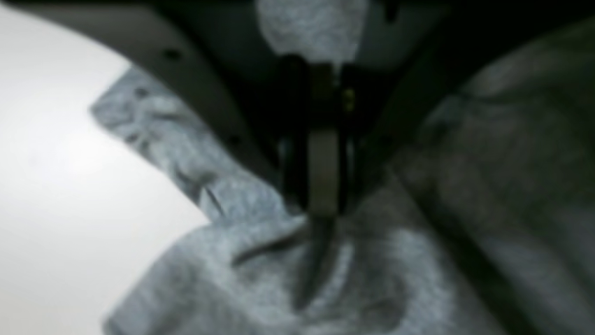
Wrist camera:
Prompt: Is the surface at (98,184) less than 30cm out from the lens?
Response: Yes

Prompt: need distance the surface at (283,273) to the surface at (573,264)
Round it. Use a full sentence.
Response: The surface at (573,264) lies at a distance from the surface at (283,273) of about 11cm.

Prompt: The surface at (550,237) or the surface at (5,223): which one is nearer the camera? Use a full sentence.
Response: Comparing the surface at (550,237) and the surface at (5,223), the smaller distance from the camera belongs to the surface at (550,237).

